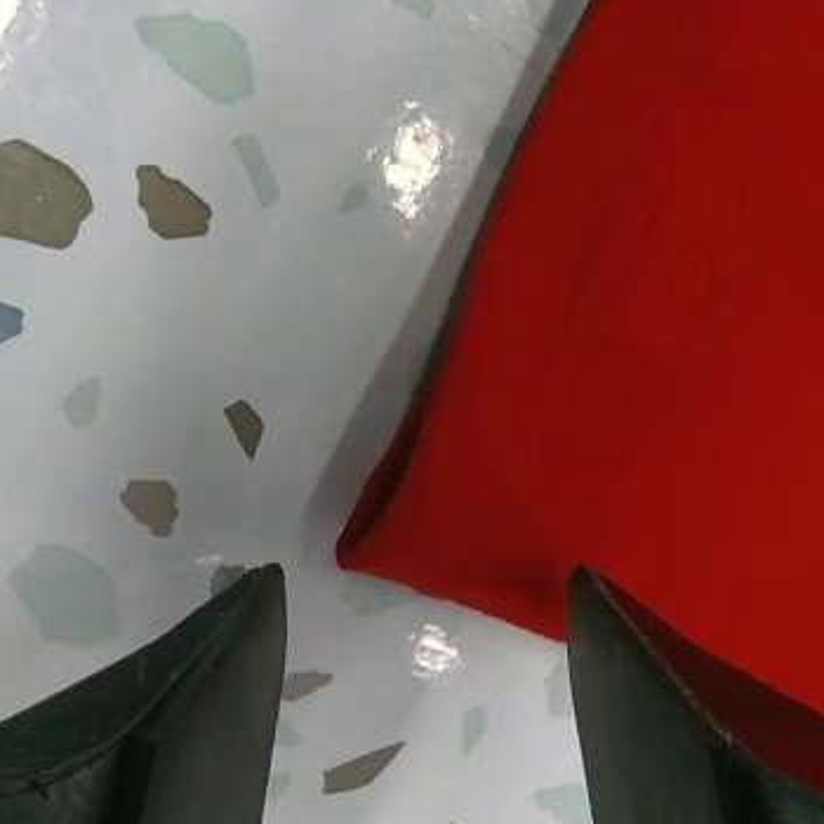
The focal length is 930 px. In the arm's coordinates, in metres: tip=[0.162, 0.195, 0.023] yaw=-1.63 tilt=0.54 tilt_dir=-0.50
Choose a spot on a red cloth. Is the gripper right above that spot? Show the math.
Red cloth: pixel (806, 359)
Going straight down, the gripper lands at: (405, 557)
Error right in the image ≈ 0.074 m
Error up in the image ≈ 0.030 m
Image right, in the arm's axes = (cos(yaw), sin(yaw)) = (cos(-1.63), sin(-1.63)) = (-0.059, -0.998)
Image up, in the arm's axes = (-sin(yaw), cos(yaw)) = (0.998, -0.059)
Move = error right * image right + error up * image up = 0.074 * (-0.059, -0.998) + 0.030 * (0.998, -0.059) = (0.026, -0.076) m
Goal = tip + move = (0.162, 0.195) + (0.026, -0.076) = (0.188, 0.119) m
Distance to move = sqrt(0.026^2 + (-0.076)^2) = 0.080 m
Lined up (within 0.02 m)? 0.080 >= 0.02, so no
